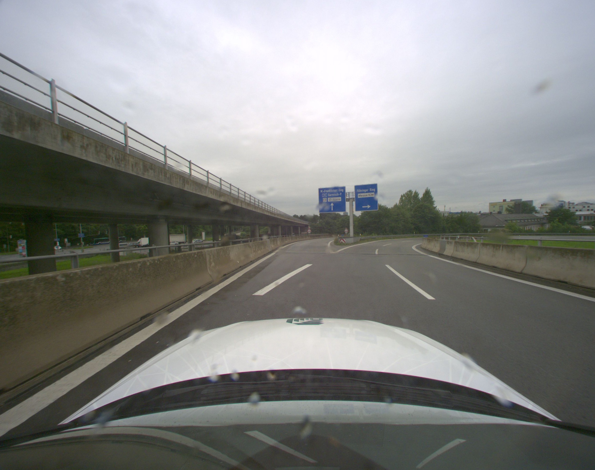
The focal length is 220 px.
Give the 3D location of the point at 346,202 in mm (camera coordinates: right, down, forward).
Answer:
(7572, -5235, 37849)

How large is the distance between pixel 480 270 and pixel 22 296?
43.0 m

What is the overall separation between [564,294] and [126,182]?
15.2 meters

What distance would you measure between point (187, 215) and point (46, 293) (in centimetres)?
2421

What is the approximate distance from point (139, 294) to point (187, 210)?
16.2 m

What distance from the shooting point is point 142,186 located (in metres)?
10.7

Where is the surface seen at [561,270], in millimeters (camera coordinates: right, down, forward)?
(7739, 1071, 6627)

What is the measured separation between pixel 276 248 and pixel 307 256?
7352mm

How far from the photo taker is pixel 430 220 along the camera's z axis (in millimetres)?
58517

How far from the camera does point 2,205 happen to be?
25.0 ft

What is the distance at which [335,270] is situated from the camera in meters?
9.27

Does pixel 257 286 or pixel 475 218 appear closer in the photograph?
pixel 257 286

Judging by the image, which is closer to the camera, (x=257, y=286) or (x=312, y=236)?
(x=257, y=286)

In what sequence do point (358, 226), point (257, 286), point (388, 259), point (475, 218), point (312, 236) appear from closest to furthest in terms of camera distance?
1. point (257, 286)
2. point (388, 259)
3. point (358, 226)
4. point (312, 236)
5. point (475, 218)

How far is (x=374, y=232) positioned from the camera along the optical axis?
50969 millimetres

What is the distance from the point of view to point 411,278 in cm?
742

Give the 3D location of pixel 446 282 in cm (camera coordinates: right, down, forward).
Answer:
(440, 147, 678)

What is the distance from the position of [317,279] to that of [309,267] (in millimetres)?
2556

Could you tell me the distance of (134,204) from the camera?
1284 cm

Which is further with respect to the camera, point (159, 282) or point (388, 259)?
point (388, 259)

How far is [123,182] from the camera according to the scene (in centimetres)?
967

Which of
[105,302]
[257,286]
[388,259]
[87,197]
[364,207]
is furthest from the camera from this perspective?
[364,207]

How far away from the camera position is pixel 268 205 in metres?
37.9
